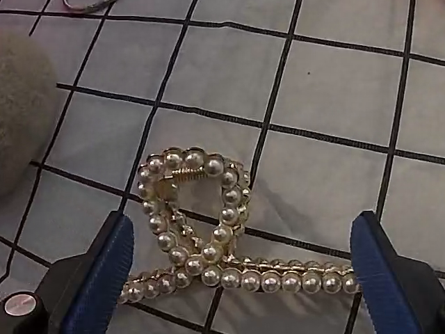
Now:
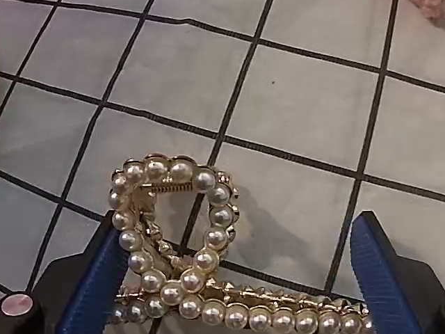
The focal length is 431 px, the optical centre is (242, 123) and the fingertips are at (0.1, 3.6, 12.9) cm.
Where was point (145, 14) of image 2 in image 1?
[188, 21]
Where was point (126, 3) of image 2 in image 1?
[169, 12]
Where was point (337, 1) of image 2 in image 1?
out of view
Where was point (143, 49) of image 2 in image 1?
[189, 52]
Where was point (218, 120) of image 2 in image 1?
[262, 110]
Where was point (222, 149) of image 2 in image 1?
[267, 137]
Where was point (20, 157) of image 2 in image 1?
[83, 158]
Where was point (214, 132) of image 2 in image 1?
[259, 122]
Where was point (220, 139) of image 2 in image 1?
[266, 127]
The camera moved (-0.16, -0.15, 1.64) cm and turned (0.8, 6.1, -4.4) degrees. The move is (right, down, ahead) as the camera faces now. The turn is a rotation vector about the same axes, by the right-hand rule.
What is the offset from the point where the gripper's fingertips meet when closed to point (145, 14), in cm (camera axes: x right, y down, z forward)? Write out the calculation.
In image 1: (188, 21)
Lens distortion: small
Without the rotation = (188, 21) rotated by (-0.8, -6.1, 4.4) degrees = (149, 20)
Parallax in y = 20 - 14 = 6 px, too small to triangulate
Depth by eye ≈ 16.1 cm
Right of the camera ≈ -3.8 cm
Down from the camera ≈ -4.2 cm
From the fingertips = (right, down, depth) - fingertips = (-3.8, -4.2, 16.1) - (0.1, 3.6, 12.9) = (-3.9, -7.8, 3.2) cm
Would the fingertips close on that exact spot? no
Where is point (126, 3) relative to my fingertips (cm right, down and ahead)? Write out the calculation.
In image 1: (169, 12)
Lens distortion: small
Without the rotation = (169, 12) rotated by (-0.8, -6.1, 4.4) degrees = (130, 9)
Parallax in y = 9 - 3 = 6 px, too small to triangulate
Depth by eye ≈ 16.4 cm
Right of the camera ≈ -4.7 cm
Down from the camera ≈ -4.8 cm
From the fingertips = (right, down, depth) - fingertips = (-4.7, -4.8, 16.4) - (0.1, 3.6, 12.9) = (-4.8, -8.4, 3.5) cm
Would the fingertips close on that exact spot? no
